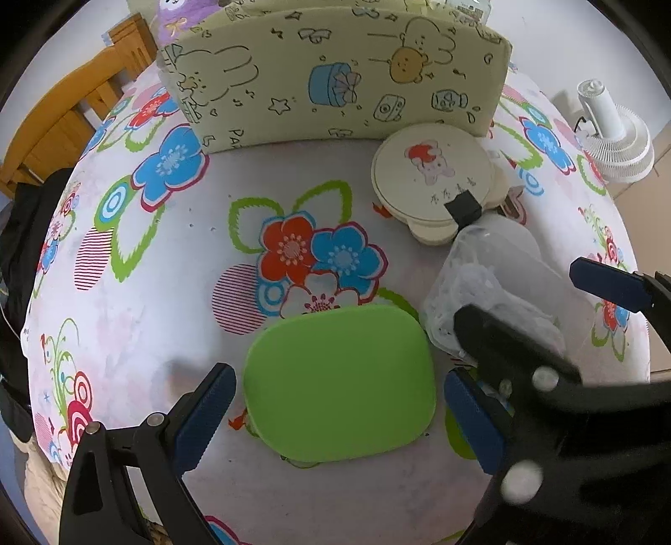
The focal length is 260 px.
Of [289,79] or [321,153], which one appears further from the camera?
[321,153]

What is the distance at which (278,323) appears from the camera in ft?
0.40

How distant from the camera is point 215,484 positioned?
104mm

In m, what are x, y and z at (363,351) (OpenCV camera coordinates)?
(0.012, 0.027, 0.118)

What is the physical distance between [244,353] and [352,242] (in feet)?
0.27

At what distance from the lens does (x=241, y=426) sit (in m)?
0.11

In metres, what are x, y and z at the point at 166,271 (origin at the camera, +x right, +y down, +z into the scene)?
(-0.107, -0.014, 0.135)

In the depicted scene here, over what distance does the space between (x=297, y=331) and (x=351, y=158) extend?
0.12 m

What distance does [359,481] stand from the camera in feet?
0.35

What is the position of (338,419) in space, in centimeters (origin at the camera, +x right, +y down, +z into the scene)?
(0.0, 5.9, 10.9)

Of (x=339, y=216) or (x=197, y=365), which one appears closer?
(x=197, y=365)

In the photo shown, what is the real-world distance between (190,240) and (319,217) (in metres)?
0.08

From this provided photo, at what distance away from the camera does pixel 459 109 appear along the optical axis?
0.12 m

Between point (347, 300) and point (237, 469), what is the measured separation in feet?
0.36

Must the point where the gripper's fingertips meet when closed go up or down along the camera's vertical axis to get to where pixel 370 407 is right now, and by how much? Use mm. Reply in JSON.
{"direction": "down", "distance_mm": 19}

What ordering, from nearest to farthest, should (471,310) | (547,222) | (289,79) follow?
(471,310)
(289,79)
(547,222)

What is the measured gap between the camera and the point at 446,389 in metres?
0.11

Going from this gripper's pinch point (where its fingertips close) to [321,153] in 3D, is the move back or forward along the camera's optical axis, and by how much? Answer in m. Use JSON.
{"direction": "forward", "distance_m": 0.026}

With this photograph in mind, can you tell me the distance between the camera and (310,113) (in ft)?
0.43

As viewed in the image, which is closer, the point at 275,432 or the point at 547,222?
the point at 275,432

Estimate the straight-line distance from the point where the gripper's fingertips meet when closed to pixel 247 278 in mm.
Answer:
65

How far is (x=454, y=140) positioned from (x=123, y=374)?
256mm

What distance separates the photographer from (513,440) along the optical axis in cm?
3.7

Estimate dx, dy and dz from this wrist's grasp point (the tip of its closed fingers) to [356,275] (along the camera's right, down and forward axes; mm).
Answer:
(10, -44, 4)

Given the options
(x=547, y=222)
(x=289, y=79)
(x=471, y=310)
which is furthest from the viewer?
(x=547, y=222)

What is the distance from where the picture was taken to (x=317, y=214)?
0.14m
